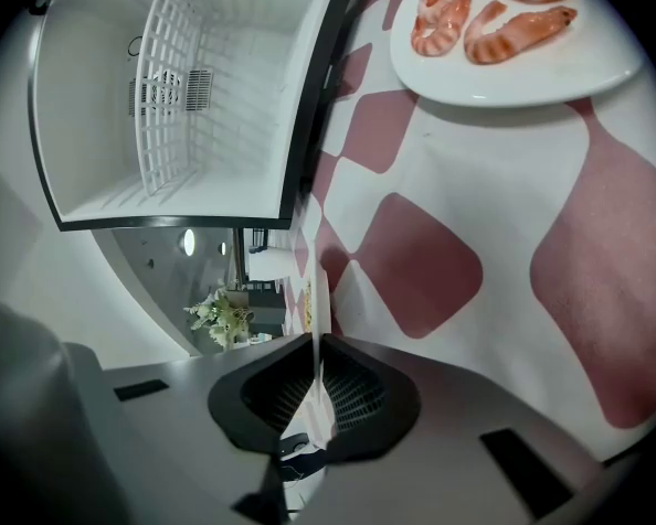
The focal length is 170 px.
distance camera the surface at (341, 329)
About 17.0cm from the camera.
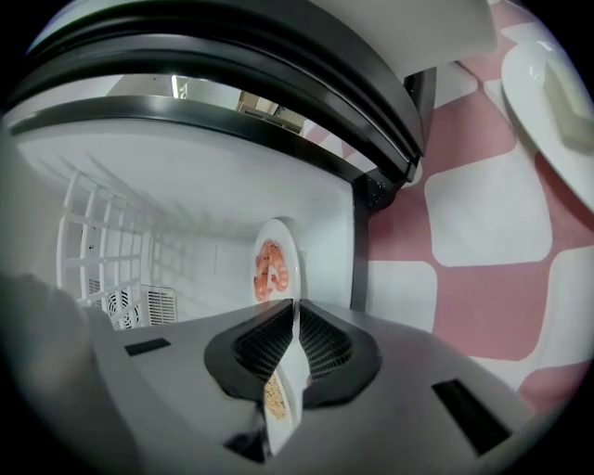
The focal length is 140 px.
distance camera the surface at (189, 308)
About 19.7cm from the camera.
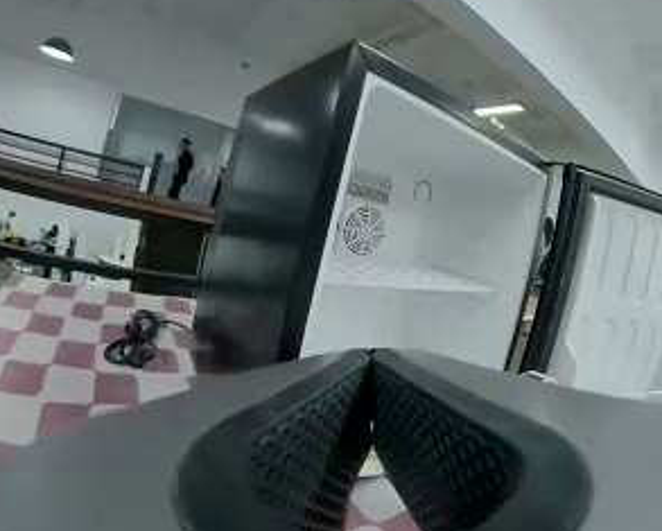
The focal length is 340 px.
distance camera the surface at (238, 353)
About 38.2cm from the camera.
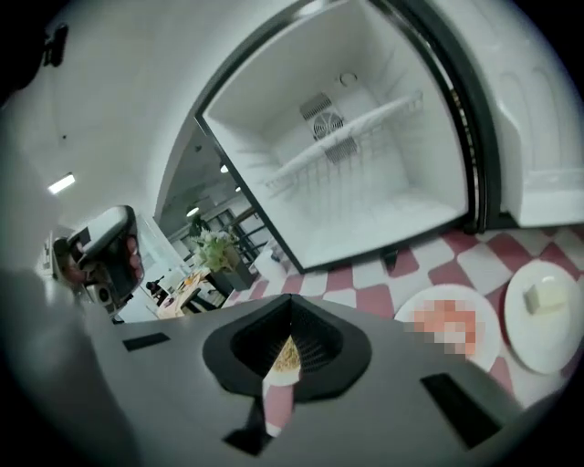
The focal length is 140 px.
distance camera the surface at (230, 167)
About 25.5cm from the camera.
